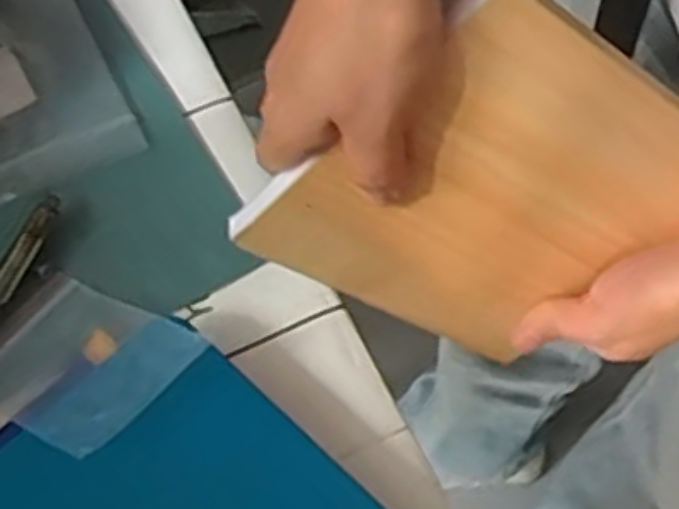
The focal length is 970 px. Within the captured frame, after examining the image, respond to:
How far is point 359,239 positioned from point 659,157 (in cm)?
11.8

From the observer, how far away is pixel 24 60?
455 millimetres

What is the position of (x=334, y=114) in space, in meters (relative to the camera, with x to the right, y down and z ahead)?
(-0.002, -0.045, 0.307)

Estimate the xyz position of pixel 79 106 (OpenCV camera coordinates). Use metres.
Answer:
(-0.118, -0.067, 0.440)

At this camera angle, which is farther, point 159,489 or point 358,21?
point 159,489

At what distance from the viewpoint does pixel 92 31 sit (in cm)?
46.6

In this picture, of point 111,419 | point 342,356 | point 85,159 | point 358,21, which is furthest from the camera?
point 85,159

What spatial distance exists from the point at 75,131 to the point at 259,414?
0.157 meters

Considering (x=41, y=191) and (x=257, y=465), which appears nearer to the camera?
(x=257, y=465)

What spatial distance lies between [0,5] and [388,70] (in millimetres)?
263

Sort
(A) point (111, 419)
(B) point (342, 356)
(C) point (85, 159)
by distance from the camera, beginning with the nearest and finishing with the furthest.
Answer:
1. (A) point (111, 419)
2. (B) point (342, 356)
3. (C) point (85, 159)

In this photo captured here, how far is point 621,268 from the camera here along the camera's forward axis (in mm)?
380

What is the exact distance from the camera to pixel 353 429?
0.369 m

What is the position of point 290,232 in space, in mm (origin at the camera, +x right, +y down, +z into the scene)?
(-19, -9, 370)

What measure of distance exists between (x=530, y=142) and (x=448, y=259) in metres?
0.066

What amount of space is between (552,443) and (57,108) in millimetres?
777

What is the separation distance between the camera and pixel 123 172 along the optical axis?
42.5cm

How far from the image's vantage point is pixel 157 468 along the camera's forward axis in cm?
34.8

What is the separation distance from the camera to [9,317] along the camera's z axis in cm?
38.8

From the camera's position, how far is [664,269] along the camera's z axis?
1.187 feet

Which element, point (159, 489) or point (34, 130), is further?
point (34, 130)

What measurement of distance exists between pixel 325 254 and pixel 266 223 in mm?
31

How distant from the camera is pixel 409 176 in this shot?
0.342 m
